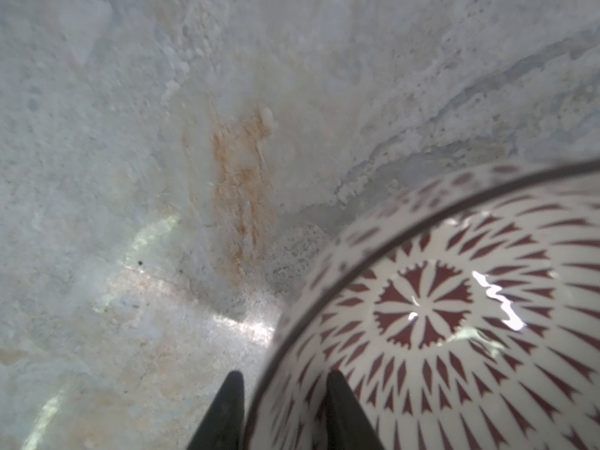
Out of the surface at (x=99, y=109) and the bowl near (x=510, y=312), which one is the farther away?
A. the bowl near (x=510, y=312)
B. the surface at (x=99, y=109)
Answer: A
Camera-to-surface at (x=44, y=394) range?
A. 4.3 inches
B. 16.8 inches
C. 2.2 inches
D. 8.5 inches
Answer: A
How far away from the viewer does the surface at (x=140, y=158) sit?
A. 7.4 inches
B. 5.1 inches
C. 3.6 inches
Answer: C
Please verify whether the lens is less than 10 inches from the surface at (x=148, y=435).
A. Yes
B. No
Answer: A
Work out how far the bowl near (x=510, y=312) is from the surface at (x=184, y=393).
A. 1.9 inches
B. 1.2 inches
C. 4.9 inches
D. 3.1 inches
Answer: C
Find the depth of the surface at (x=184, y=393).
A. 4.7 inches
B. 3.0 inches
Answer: A
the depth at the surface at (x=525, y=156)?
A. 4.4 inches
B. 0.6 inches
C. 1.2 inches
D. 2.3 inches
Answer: A
